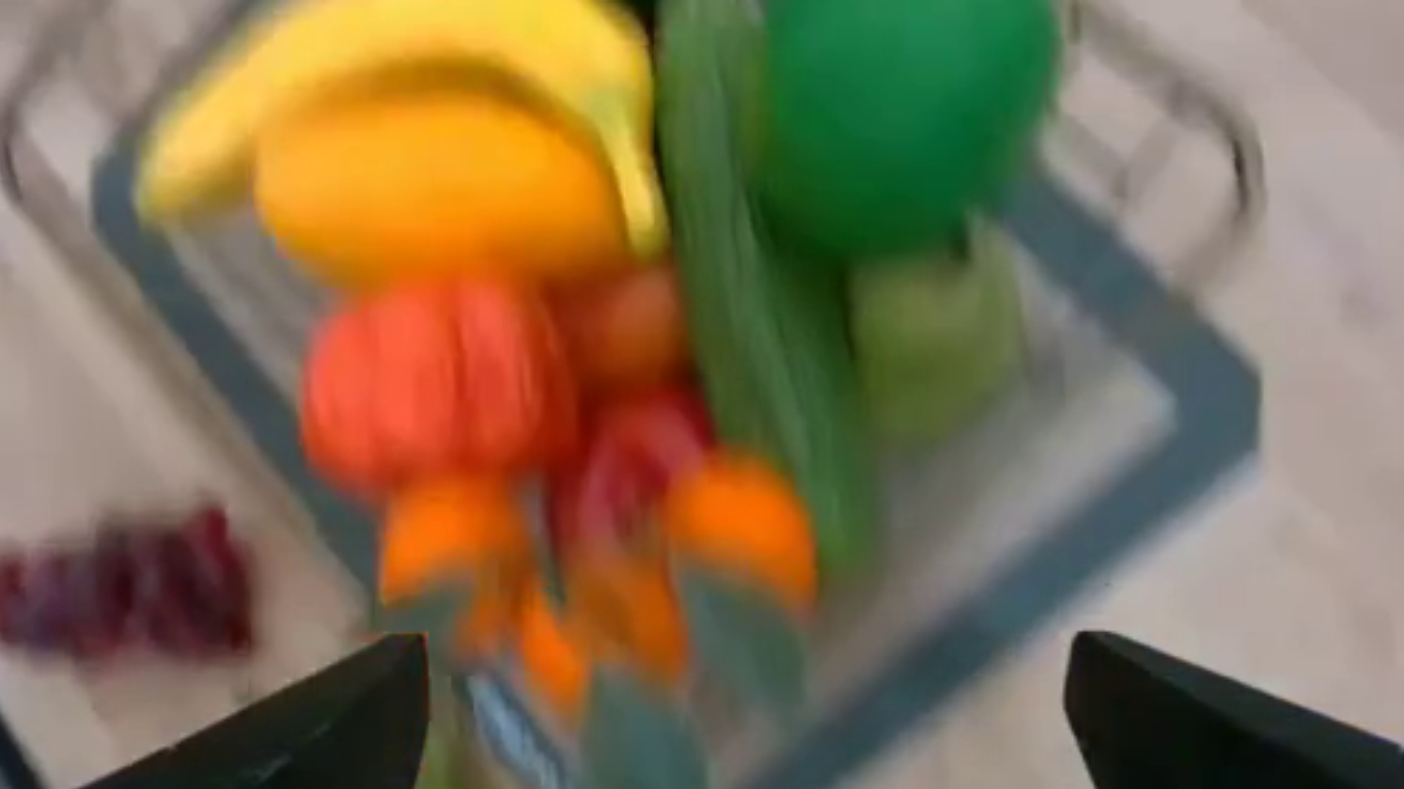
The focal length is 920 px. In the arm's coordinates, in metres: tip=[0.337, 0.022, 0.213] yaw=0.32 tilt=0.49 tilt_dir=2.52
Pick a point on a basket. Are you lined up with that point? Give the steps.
Basket: at (1115, 435)
Going straight down, the gripper lands at: (877, 585)
Offset right in the picture ≈ 0.077 m
Offset up in the picture ≈ 0.051 m
Picture right, in the arm's axes = (cos(yaw), sin(yaw)) = (cos(0.32), sin(0.32)) = (0.949, 0.315)
Picture up, in the arm's axes = (-sin(yaw), cos(yaw)) = (-0.315, 0.949)
Move = offset right × picture right + offset up × picture up = 0.077 × (0.949, 0.315) + 0.051 × (-0.315, 0.949) = (0.057, 0.073) m
Target = tip + move = (0.337, 0.022) + (0.057, 0.073) = (0.394, 0.095) m
Length of the move = √(0.057² + 0.073²) = 0.093 m
Lined up (within 0.02 m)? 0.093 ≥ 0.02, so no
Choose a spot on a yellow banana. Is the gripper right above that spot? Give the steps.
Yellow banana: at (331, 43)
Going straight down, the gripper lands at: (877, 585)
Offset right in the picture ≈ -0.147 m
Offset up in the picture ≈ 0.159 m
Picture right, in the arm's axes = (cos(yaw), sin(yaw)) = (cos(0.32), sin(0.32)) = (0.949, 0.315)
Picture up, in the arm's axes = (-sin(yaw), cos(yaw)) = (-0.315, 0.949)
Move = offset right × picture right + offset up × picture up = -0.147 × (0.949, 0.315) + 0.159 × (-0.315, 0.949) = (-0.190, 0.105) m
Target = tip + move = (0.337, 0.022) + (-0.190, 0.105) = (0.147, 0.127) m
Length of the move = √((-0.190)² + 0.105²) = 0.217 m
Lined up (within 0.02 m)? 0.217 ≥ 0.02, so no
